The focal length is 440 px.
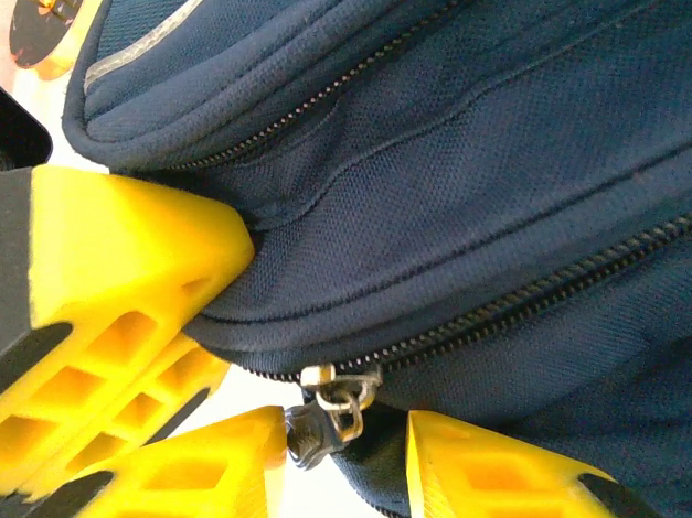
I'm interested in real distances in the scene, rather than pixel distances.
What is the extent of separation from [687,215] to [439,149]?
0.04 m

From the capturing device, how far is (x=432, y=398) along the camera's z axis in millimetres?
89

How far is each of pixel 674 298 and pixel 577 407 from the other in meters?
0.03

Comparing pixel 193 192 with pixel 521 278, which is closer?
pixel 521 278

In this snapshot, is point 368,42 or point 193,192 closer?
point 368,42

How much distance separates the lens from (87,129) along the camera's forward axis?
9.5cm

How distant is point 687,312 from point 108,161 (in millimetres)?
108

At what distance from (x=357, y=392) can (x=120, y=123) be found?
0.233ft

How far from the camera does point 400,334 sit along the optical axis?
7.4cm

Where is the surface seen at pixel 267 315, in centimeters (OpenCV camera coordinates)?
(-1.4, 1.0, 7.6)

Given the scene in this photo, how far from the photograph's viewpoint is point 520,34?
6.6cm

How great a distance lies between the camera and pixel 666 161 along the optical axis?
5.9 cm

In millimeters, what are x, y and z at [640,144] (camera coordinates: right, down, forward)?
(41, -16, 60)

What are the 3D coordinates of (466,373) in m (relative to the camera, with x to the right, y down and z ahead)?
(0.023, 0.022, 0.085)

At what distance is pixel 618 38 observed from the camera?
0.06 m

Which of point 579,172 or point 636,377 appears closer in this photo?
point 579,172

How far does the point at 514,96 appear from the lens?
0.217 ft

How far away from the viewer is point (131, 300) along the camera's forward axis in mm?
67

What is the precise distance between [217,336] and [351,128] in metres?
0.04

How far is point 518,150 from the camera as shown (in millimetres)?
66
